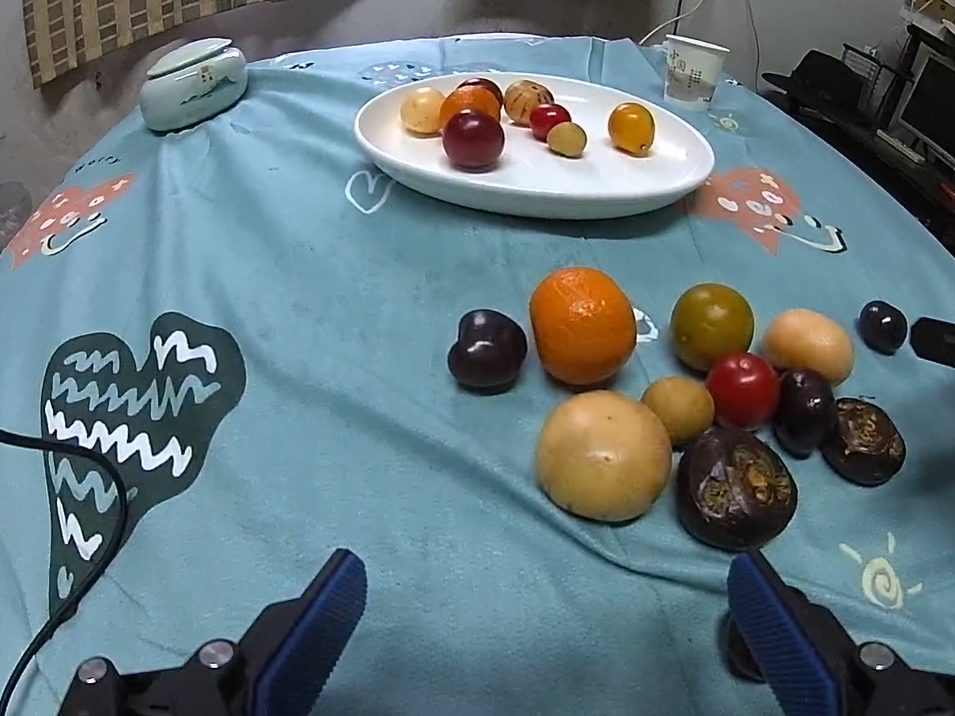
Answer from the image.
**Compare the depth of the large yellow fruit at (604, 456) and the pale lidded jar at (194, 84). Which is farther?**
The pale lidded jar sits farther back.

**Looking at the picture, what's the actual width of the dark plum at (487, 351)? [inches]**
About 1.1 inches.

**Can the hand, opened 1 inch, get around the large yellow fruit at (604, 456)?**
no

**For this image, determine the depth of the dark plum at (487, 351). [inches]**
It's 7.3 inches away.

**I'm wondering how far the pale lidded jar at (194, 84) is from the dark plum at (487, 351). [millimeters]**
About 501 millimeters.

